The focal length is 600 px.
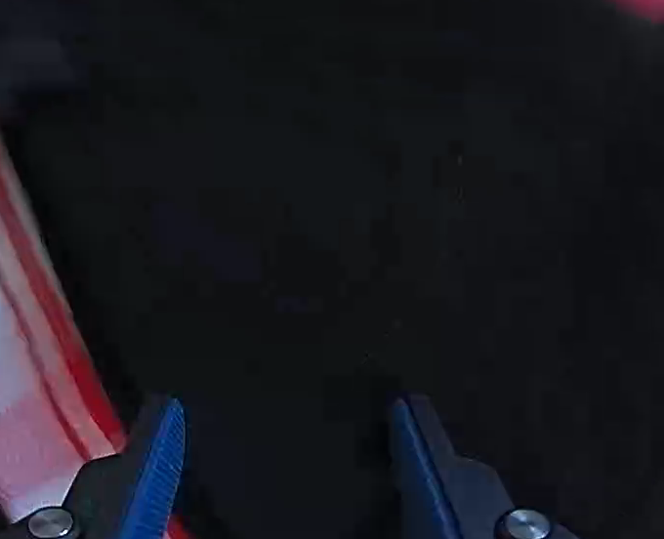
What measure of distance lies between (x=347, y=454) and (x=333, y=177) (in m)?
0.06

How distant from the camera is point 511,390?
120 mm

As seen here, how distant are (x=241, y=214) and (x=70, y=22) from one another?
0.10 meters

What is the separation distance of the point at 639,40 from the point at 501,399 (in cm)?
10.5

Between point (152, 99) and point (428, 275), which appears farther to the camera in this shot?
point (152, 99)

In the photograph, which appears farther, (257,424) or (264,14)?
(264,14)

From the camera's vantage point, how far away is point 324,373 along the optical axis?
12.8 cm

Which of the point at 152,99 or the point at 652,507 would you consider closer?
the point at 652,507

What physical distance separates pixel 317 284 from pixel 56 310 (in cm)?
7.5

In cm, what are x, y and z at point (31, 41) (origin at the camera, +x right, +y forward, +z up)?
(-9.9, 17.2, 7.6)

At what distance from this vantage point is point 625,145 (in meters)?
0.13

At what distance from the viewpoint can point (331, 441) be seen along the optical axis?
12.4cm

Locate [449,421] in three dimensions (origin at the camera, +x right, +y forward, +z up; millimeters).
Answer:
(25, 121, -31)

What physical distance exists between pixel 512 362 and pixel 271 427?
0.05 m

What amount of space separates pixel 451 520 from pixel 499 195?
0.08 metres

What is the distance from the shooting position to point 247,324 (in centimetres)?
13.4

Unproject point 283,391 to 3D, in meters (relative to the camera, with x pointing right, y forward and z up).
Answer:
(-0.010, 0.129, -0.026)

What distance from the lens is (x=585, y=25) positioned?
14.6cm

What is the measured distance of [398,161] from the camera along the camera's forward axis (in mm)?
138

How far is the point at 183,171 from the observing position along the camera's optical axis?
0.484 feet

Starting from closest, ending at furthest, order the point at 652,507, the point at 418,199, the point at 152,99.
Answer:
the point at 652,507, the point at 418,199, the point at 152,99

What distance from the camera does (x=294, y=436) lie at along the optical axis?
12.5 cm

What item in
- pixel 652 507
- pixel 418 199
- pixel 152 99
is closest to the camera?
pixel 652 507
